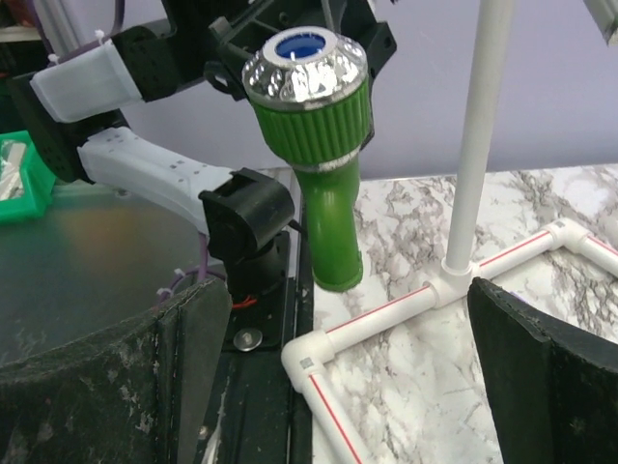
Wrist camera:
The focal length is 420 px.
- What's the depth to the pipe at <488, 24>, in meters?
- 0.30 meters
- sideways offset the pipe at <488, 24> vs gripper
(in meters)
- 0.10 meters to the right
